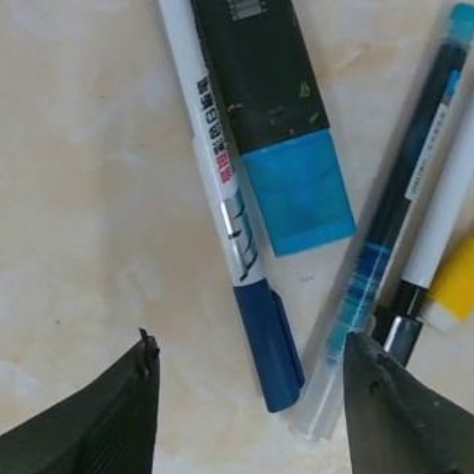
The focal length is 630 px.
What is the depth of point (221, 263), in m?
0.197
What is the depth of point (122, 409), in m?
0.103
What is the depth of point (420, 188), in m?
0.198
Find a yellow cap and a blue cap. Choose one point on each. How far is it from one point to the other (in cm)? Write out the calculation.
Yellow cap: at (470, 271), depth: about 19.5 cm
Blue cap: at (294, 176), depth: about 18.0 cm
Offset across the image: about 6.2 cm
Depth offset = 19.5 - 18.0 = 1.5 cm
Total distance = sqrt(offset across the image^2 + depth offset^2) = sqrt(6.2^2 + 1.5^2) = 6.4 cm
